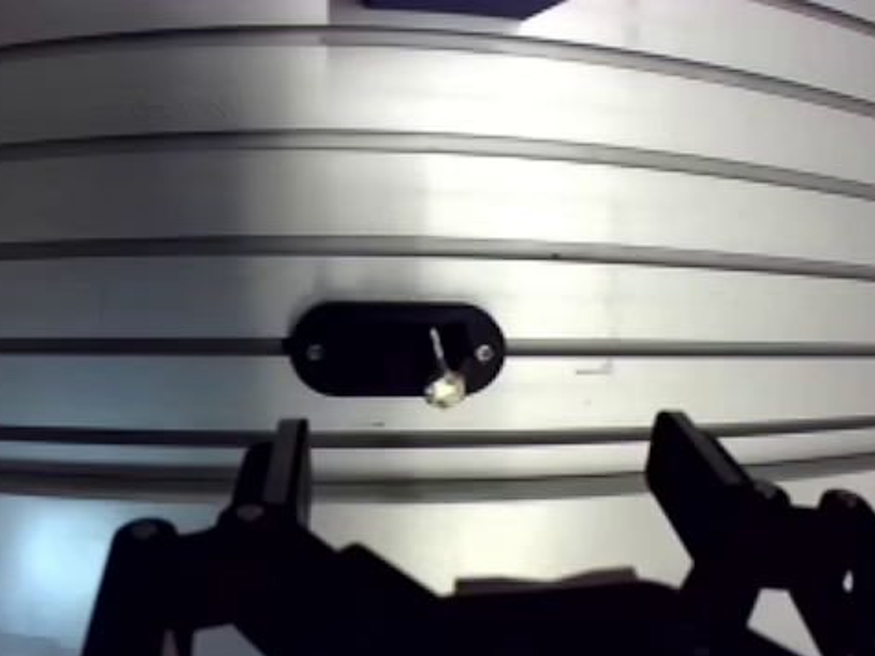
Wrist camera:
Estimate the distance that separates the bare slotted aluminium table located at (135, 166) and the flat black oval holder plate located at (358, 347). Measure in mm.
137 mm
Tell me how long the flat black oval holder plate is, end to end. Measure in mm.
108 mm
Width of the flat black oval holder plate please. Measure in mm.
45 mm
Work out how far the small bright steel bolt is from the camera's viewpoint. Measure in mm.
302 mm
